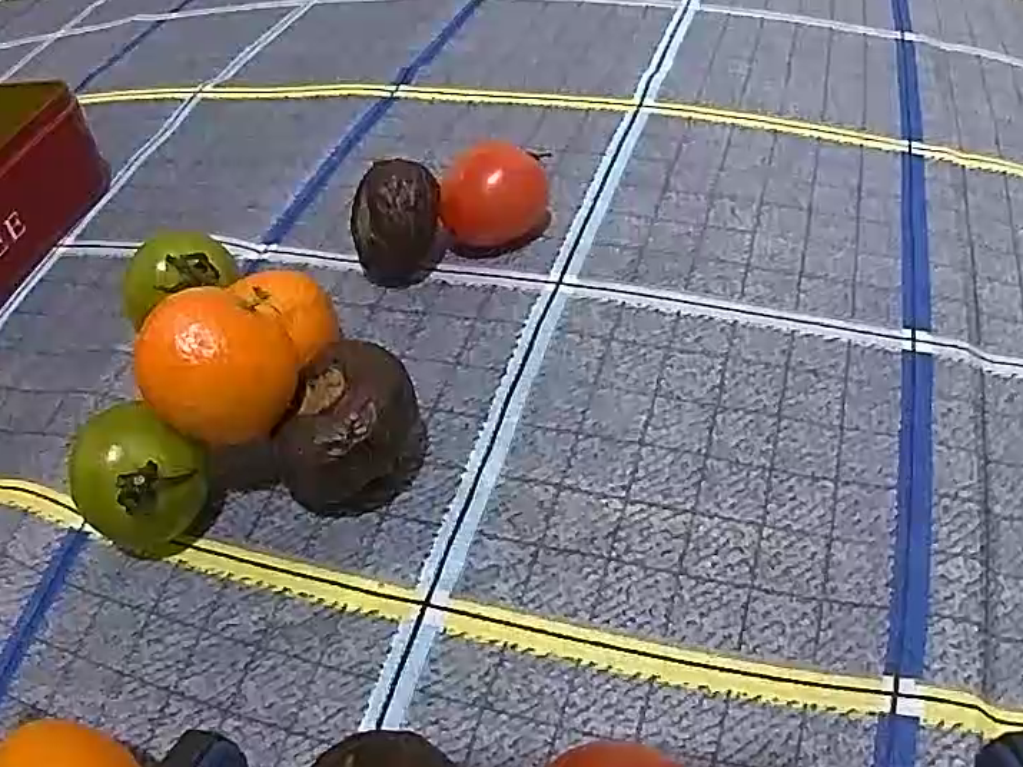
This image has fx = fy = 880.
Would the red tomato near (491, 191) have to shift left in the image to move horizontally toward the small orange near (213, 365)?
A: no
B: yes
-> B
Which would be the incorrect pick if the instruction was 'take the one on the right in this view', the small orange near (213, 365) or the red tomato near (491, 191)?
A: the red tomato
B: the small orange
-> B
